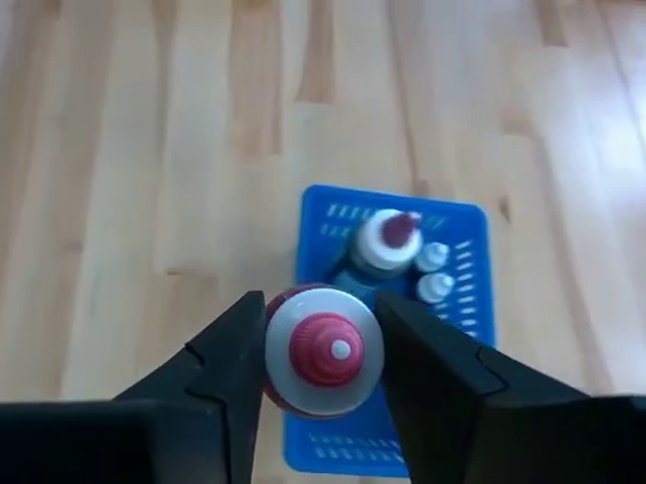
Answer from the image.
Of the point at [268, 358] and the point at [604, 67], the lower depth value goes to the point at [268, 358].
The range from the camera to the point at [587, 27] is 43.4 cm.
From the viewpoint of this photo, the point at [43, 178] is 28.7 cm away.
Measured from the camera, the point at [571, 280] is 34.1 cm away.
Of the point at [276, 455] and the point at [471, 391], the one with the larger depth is the point at [276, 455].
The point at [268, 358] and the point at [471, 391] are 4.3 cm apart.
